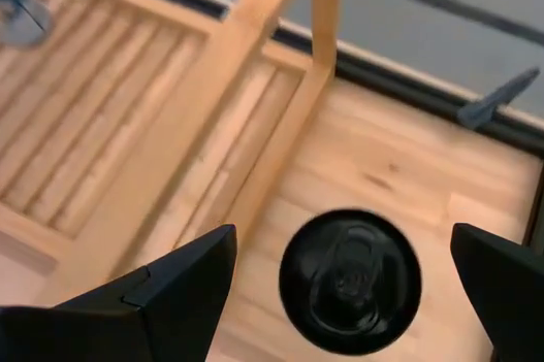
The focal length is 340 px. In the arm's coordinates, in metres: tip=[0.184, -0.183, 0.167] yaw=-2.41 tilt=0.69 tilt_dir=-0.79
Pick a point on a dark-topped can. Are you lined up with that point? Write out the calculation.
Dark-topped can: pixel (349, 282)
Where the gripper would land, going straight down: (344, 247)
Gap right in the image ≈ 0.001 m
Gap up in the image ≈ -0.013 m
Image right, in the arm's axes = (cos(yaw), sin(yaw)) = (cos(-2.41), sin(-2.41)) = (-0.744, -0.668)
Image up, in the arm's axes = (-sin(yaw), cos(yaw)) = (0.668, -0.744)
Move = gap right · image right + gap up · image up = 0.001 · (-0.744, -0.668) + (-0.013) · (0.668, -0.744) = (-0.009, 0.009) m
Goal = tip + move = (0.184, -0.183) + (-0.009, 0.009) = (0.175, -0.174) m
Distance to move = √((-0.009)² + 0.009²) = 0.013 m
Lined up (within 0.02 m)? 0.013 < 0.02, so yes
